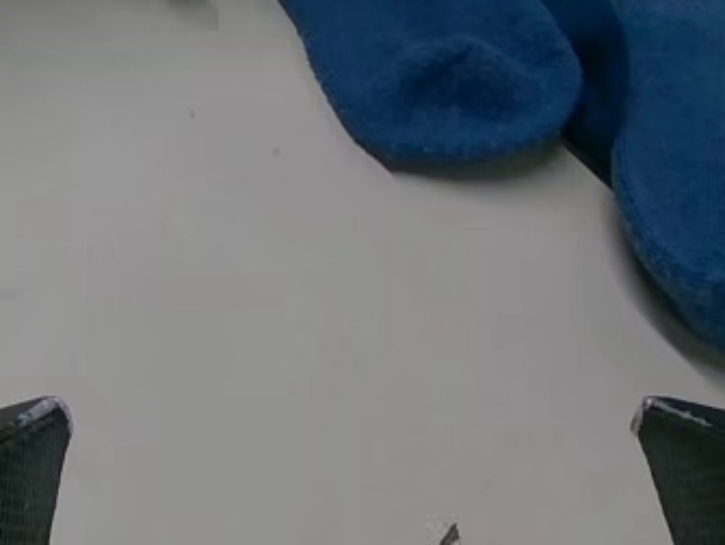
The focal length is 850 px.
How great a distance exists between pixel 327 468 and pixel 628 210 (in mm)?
115

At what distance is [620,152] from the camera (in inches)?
9.88

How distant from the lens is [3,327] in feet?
0.605

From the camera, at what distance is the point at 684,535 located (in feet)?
0.313

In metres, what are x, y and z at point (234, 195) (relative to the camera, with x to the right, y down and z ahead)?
(-0.035, -0.020, 0.229)

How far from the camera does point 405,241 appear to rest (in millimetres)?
229

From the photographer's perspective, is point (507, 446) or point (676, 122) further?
point (676, 122)

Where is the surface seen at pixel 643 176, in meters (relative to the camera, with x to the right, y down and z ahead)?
(0.078, -0.026, 0.244)

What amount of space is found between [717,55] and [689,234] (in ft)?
0.283

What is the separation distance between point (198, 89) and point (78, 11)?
0.179 feet

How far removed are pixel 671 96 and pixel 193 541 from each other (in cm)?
19.6

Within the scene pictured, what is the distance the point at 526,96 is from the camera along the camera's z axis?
266mm

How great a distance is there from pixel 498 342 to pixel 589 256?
0.146ft

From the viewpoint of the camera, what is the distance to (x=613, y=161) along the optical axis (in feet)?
0.827

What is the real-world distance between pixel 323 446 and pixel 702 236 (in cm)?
11.8

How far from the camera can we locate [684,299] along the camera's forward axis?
22.0 centimetres

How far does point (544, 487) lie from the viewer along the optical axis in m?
0.183

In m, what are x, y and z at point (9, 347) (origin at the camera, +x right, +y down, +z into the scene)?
(-0.079, 0.017, 0.181)

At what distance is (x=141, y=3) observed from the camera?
284 mm
